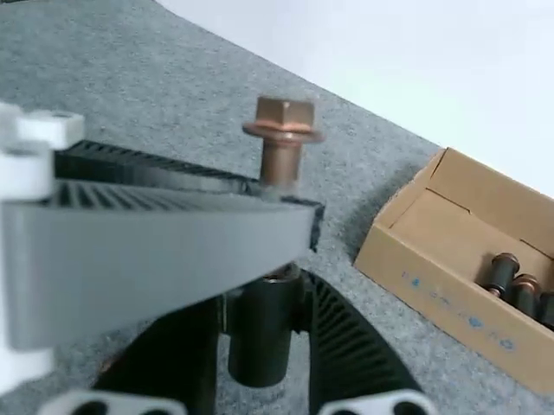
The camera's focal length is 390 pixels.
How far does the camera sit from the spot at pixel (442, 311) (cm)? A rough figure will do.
It's 26 cm away.
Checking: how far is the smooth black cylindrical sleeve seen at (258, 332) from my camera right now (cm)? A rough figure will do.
Its depth is about 12 cm.
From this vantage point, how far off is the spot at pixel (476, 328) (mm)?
The depth is 254 mm.
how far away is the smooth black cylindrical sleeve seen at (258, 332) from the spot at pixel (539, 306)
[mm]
Straight line: 259 mm.
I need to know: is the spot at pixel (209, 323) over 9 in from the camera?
No
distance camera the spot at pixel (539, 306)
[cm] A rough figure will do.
Approximately 29 cm.
